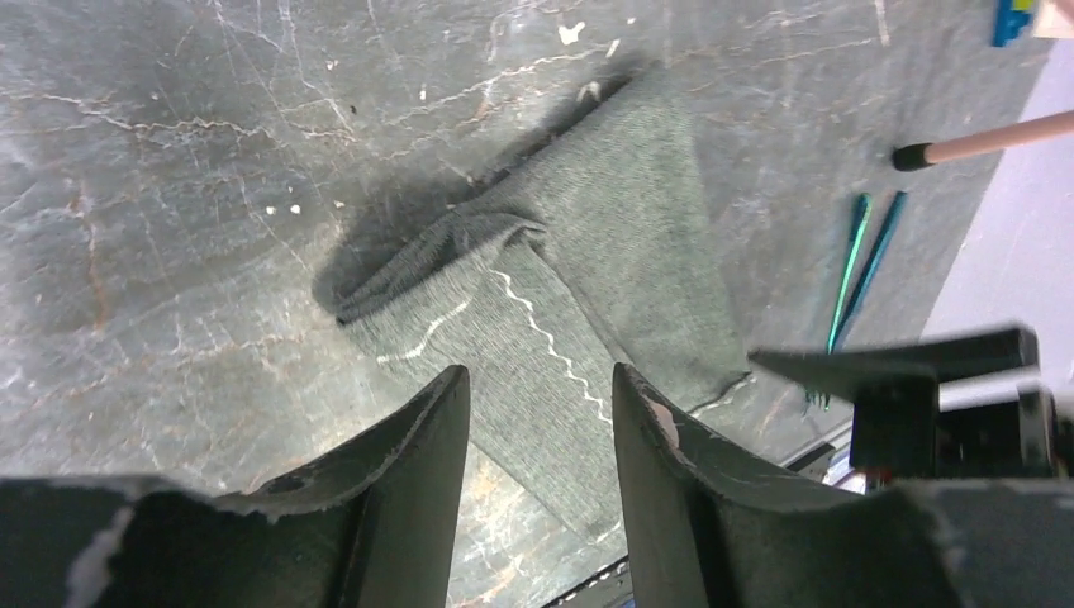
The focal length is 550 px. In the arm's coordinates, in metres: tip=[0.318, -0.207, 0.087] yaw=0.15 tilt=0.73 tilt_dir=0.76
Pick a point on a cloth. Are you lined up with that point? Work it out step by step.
Cloth: pixel (557, 281)
Going straight down, the gripper lands at: (441, 296)
Offset right in the image ≈ 0.059 m
Offset up in the image ≈ -0.015 m (as if seen from straight overhead; perspective puts the point's pixel above the landing spot)
Image right, in the arm's axes = (cos(yaw), sin(yaw)) = (cos(0.15), sin(0.15)) = (0.989, 0.149)
Image up, in the arm's axes = (-sin(yaw), cos(yaw)) = (-0.149, 0.989)
Move = offset right · image right + offset up · image up = 0.059 · (0.989, 0.149) + (-0.015) · (-0.149, 0.989) = (0.061, -0.006) m
New position = tip + move = (0.318, -0.207) + (0.061, -0.006) = (0.379, -0.213) m
Length of the move = √(0.061² + (-0.006)²) = 0.061 m
Lined up (within 0.02 m)? 0.061 ≥ 0.02, so no
